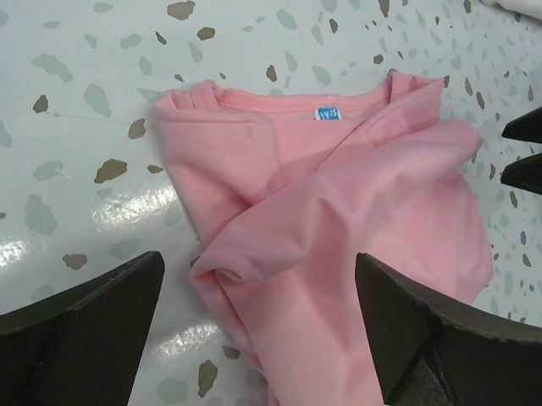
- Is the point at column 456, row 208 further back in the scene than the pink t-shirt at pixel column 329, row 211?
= yes
